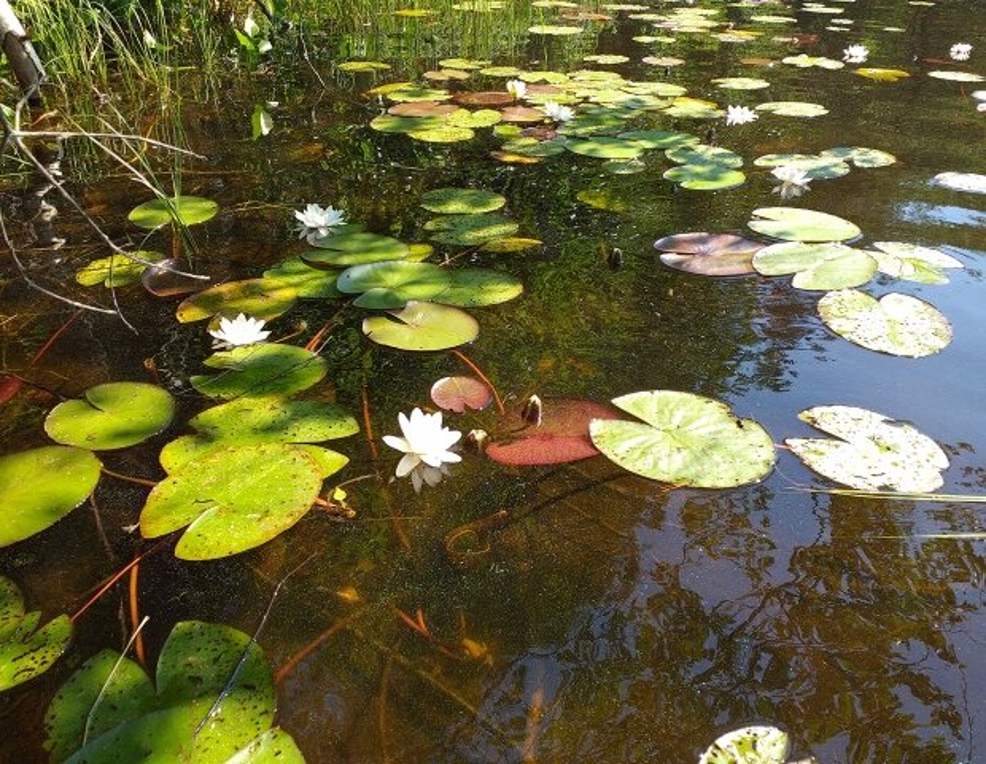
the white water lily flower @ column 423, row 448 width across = 0.090 m
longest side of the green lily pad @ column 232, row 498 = 0.218 m
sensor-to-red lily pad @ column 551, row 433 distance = 1.205 m
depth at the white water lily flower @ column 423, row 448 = 1.142 m
